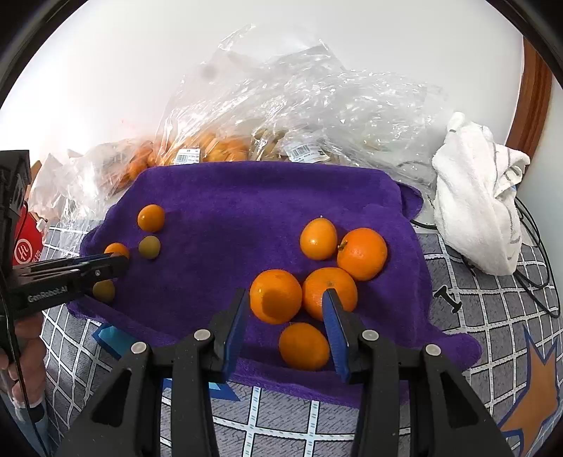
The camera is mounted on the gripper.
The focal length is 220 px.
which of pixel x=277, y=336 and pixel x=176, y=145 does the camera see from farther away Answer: pixel x=176, y=145
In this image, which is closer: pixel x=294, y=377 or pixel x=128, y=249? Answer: pixel x=294, y=377
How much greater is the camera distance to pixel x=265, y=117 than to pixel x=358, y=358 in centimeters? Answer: 21.8
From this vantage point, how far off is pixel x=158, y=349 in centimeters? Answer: 6.9
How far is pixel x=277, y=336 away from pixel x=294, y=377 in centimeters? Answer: 4.6
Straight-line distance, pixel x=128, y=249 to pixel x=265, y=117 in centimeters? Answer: 26.1
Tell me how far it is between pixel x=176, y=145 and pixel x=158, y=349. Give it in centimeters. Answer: 32.9
